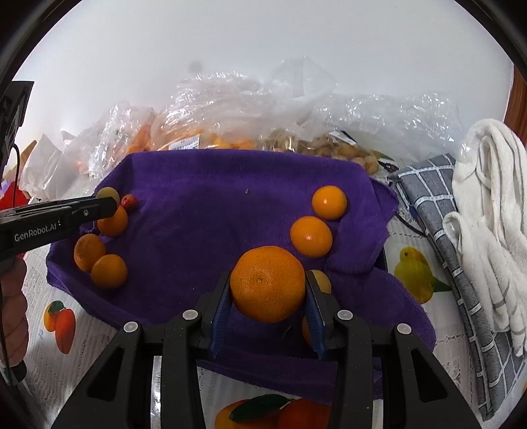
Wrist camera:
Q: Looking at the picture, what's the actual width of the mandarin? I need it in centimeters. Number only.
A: 4.0
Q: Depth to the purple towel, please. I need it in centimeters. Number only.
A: 22.0
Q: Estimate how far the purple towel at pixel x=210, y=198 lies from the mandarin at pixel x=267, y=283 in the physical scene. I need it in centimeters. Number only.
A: 15.1
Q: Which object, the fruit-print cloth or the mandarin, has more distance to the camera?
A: fruit-print cloth
